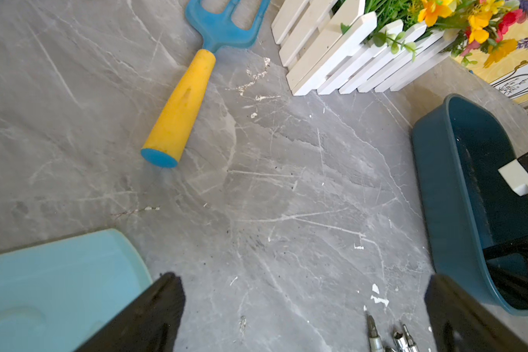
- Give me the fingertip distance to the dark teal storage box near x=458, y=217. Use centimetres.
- About 25.4 centimetres
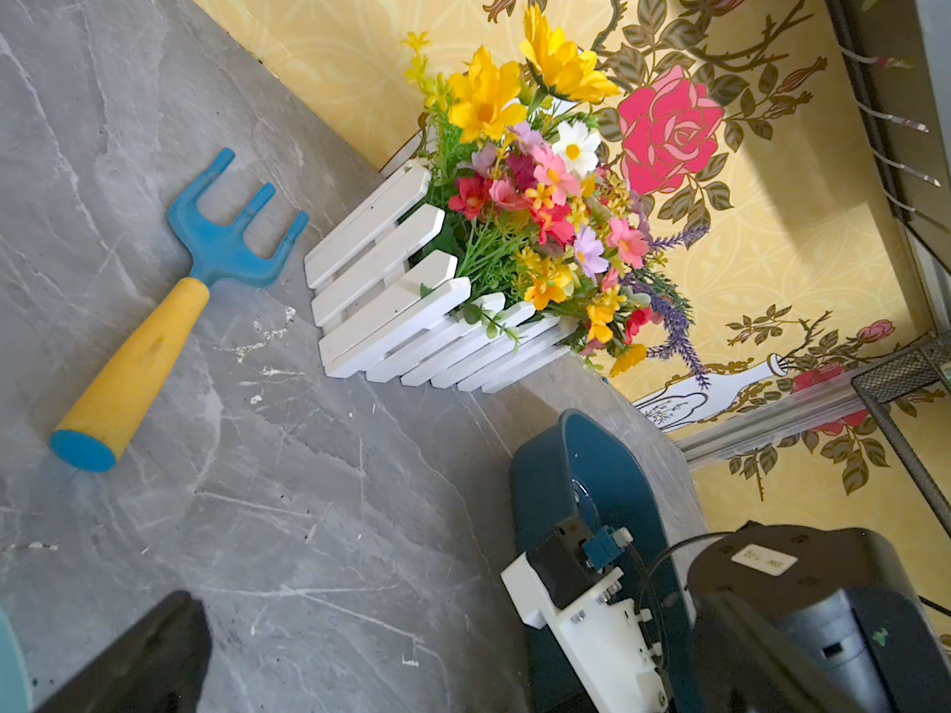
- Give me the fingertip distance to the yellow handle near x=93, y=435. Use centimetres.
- About 17.2 centimetres
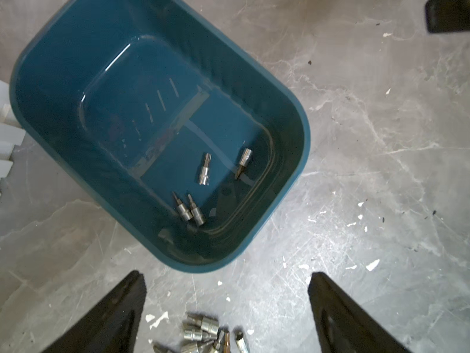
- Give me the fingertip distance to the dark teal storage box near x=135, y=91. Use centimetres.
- About 21.9 centimetres
